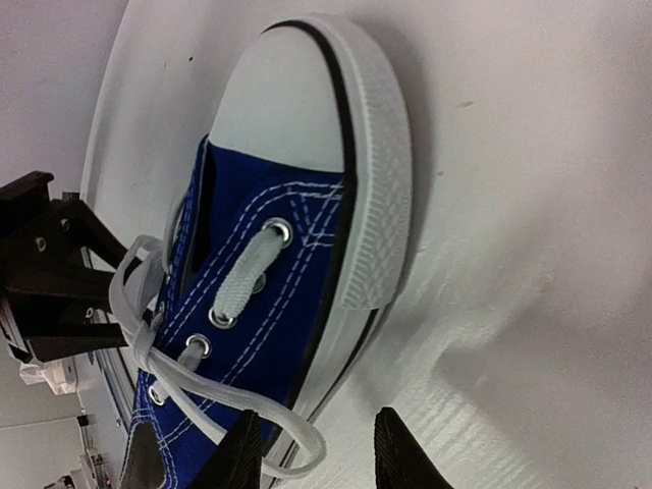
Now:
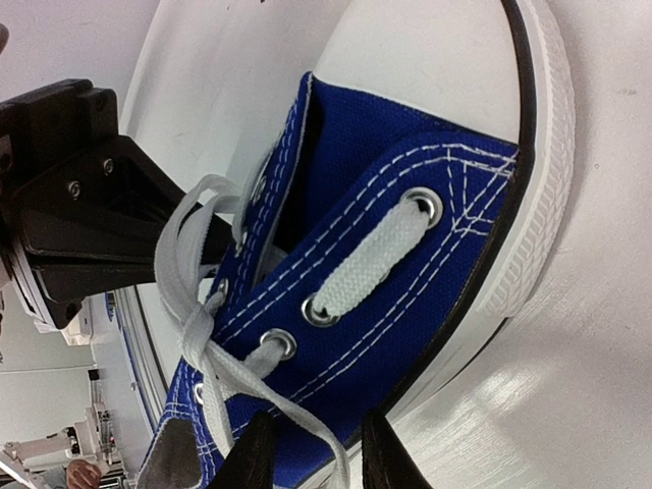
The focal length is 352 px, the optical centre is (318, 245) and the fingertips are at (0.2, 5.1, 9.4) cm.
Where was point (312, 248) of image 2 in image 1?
[208, 270]
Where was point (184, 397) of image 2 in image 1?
[144, 401]
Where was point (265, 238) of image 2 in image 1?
[183, 267]
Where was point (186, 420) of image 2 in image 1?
[148, 421]
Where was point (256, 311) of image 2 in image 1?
[180, 321]
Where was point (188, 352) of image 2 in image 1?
[138, 359]
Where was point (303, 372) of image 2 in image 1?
[220, 366]
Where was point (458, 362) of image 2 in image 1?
[345, 347]
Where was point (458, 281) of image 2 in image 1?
[319, 283]
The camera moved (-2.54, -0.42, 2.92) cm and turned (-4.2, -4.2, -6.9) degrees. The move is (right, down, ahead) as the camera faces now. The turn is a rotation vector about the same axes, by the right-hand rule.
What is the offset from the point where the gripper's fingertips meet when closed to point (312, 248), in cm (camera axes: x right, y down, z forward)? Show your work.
In image 1: (208, 270)
Lens distortion: small
With the camera's turn undone = (208, 270) rotated by (4.2, 4.2, 6.9) degrees = (235, 232)
Disparity in x = 235 - 312 = -77 px
Pixels from centre = 235 - 318 = -83 px
Depth = (focal length × move right - pixels from centre × move ahead) / disparity = (352 × (-2.54) - (-83) × 2.92) / (-77) = (-894.08 - (-242.36)) / (-77) = -651.72 / (-77) = 8.5 cm
Right of the camera = (x - centre x) × depth / focal length = (312 - 318) × 8.5 / 352 = -0.1 cm
Down from the camera = (y - centre y) × depth / focal length = (248 - 245) × 8.5 / 352 = 0.1 cm
From the fingertips = (right, down, depth) - fingertips = (-0.1, 0.1, 8.5) - (0.2, 5.1, 9.4) = (-0.3, -5.0, -0.9) cm
Between the fingers? no
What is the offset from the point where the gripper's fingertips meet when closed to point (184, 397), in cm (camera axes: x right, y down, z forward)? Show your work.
In image 1: (144, 401)
Lens distortion: too large to triangulate
Depth by eye ≈ 10.7 cm
Right of the camera ≈ -4.6 cm
Down from the camera ≈ 5.2 cm
From the fingertips = (right, down, depth) - fingertips = (-4.6, 5.2, 10.7) - (0.2, 5.1, 9.4) = (-4.8, 0.1, 1.3) cm
Between the fingers? maybe
